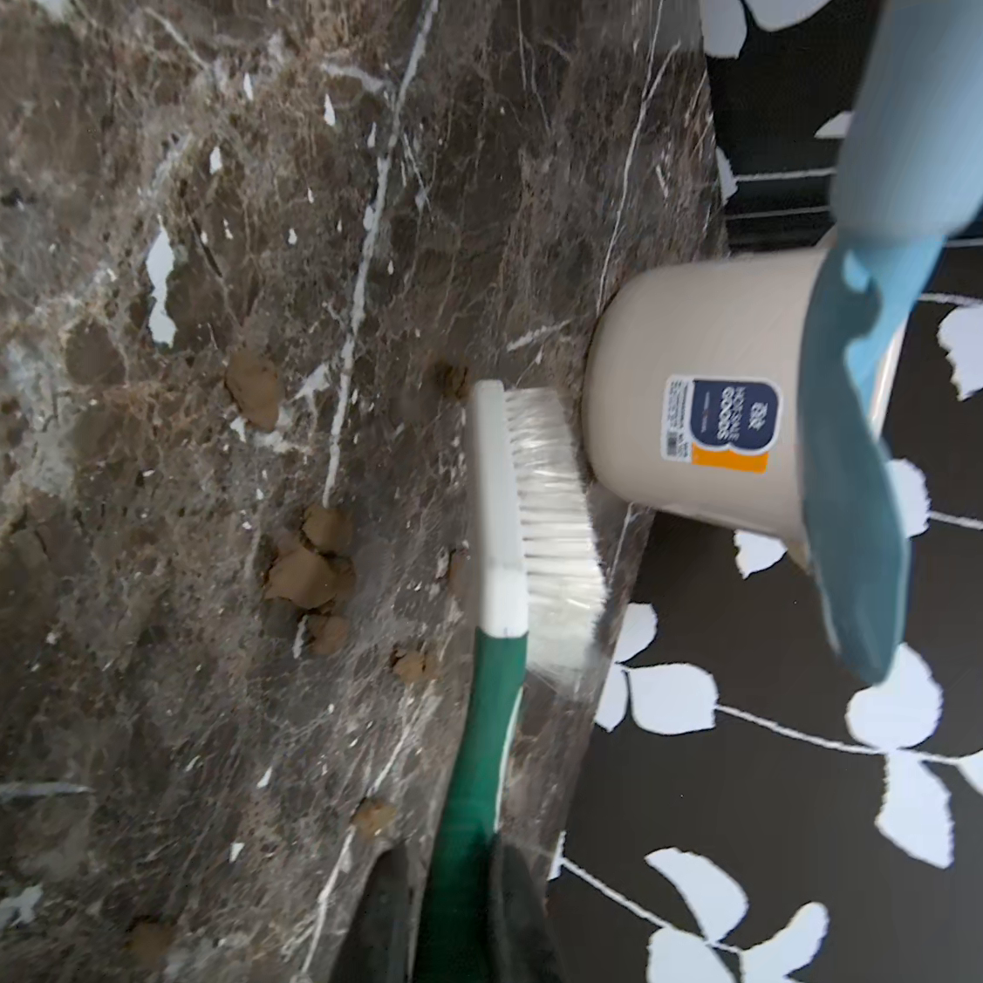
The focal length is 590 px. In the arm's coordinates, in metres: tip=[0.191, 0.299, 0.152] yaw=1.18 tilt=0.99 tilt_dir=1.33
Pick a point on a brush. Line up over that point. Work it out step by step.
Brush: pixel (530, 536)
Where the gripper would land: (442, 869)
Offset right in the image ≈ 0.055 m
Offset up in the image ≈ 0.035 m
Image right, in the arm's axes = (cos(yaw), sin(yaw)) = (cos(1.18), sin(1.18)) = (0.381, 0.925)
Image up, in the arm's axes = (-sin(yaw), cos(yaw)) = (-0.925, 0.381)
Move = offset right × image right + offset up × image up = 0.055 × (0.381, 0.925) + 0.035 × (-0.925, 0.381) = (-0.011, 0.064) m
New position = tip + move = (0.191, 0.299) + (-0.011, 0.064) = (0.180, 0.363) m
Length of the move = √((-0.011)² + 0.064²) = 0.065 m
Lined up before the move (within 0.02 m)? 0.065 ≥ 0.02, so no
